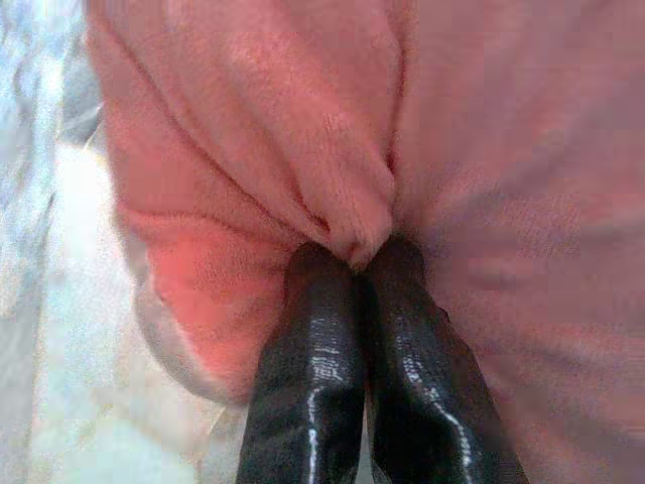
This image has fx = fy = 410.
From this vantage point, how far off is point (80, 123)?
50.1 centimeters
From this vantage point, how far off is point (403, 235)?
9.4 centimeters
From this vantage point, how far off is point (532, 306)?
8.5 centimeters
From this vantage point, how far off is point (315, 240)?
8.9 centimeters
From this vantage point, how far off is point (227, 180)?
9.1 centimeters
